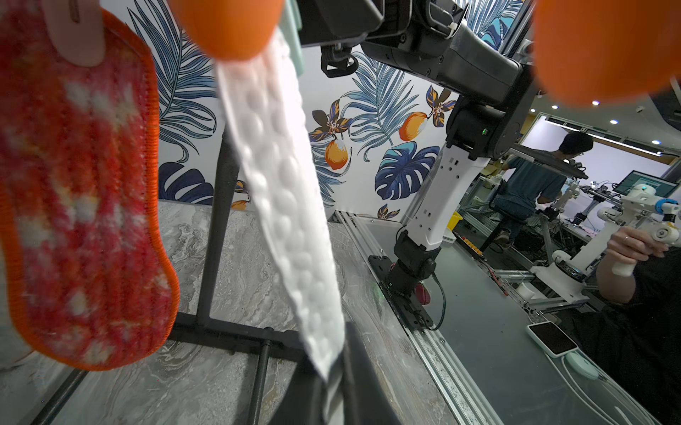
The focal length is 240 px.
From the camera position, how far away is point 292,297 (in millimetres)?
63

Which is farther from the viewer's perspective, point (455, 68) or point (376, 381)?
point (455, 68)

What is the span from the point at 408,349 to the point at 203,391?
1.147 ft

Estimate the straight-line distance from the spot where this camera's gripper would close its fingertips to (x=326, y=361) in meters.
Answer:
0.03

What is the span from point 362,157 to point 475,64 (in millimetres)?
457

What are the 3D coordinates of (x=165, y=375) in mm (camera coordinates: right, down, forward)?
(-202, 196, 284)

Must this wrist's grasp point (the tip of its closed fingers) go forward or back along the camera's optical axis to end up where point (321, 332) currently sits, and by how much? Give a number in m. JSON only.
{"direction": "back", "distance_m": 0.028}

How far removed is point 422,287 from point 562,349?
0.40 meters

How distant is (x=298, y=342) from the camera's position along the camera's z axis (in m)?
0.37

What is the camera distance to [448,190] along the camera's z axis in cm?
43.7

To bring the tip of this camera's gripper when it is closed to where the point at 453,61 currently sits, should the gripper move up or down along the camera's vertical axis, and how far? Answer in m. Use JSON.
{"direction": "up", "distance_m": 0.189}

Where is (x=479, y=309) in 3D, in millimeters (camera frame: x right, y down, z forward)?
(399, 282, 662)

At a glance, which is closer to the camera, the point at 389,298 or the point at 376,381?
the point at 376,381

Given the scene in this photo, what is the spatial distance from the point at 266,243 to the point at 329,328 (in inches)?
1.17

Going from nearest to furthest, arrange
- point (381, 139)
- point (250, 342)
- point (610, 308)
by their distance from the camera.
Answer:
point (250, 342), point (381, 139), point (610, 308)

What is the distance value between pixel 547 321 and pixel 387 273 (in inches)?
21.88

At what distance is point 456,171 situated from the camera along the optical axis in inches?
16.50

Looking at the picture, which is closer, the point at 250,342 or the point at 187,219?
the point at 250,342

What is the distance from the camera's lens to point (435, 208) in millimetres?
460

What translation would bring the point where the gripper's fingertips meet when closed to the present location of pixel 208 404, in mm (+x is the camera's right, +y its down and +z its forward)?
(-149, 173, 183)

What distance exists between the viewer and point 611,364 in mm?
744

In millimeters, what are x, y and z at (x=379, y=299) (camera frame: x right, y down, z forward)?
(100, 209, 540)

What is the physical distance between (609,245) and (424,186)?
0.58 metres

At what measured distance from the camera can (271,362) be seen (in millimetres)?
342

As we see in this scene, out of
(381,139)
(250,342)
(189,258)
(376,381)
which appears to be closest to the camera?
(376,381)

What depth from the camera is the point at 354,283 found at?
1.815 feet

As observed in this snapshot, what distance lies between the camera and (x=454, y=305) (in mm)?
633
